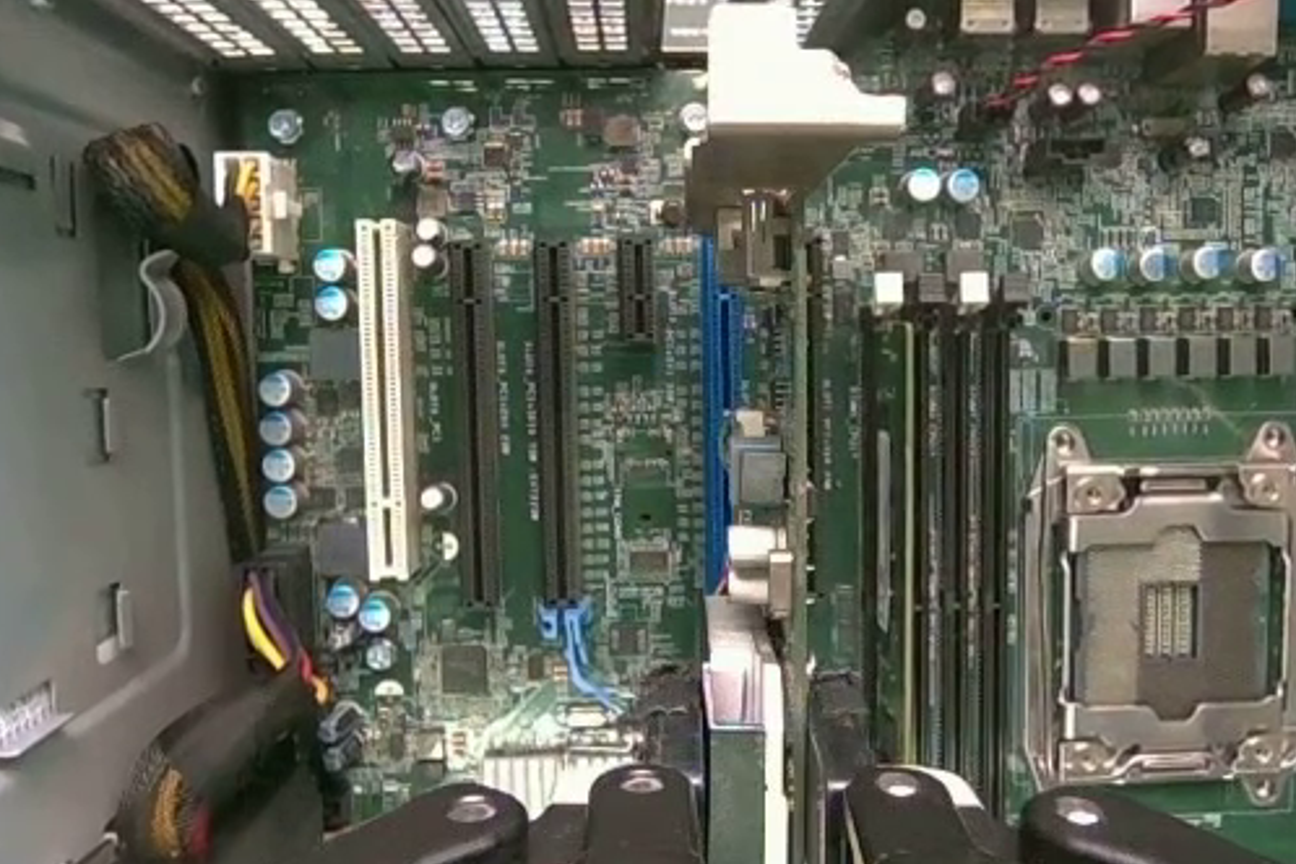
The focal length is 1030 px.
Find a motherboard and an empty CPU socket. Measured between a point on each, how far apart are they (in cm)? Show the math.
Motherboard: pixel (534, 212), depth ~ 25.3 cm
Empty CPU socket: pixel (1167, 633), depth ~ 26.5 cm
Gap in the image plane ~ 19.4 cm
Depth gap = 26.5 - 25.3 = 1.2 cm
Total distance = sqrt(gap in the image plane**2 + depth gap**2) = sqrt(19.4**2 + 1.2**2) = 19.4 cm
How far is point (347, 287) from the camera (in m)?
0.25
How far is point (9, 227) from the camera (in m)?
0.17
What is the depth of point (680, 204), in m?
0.25
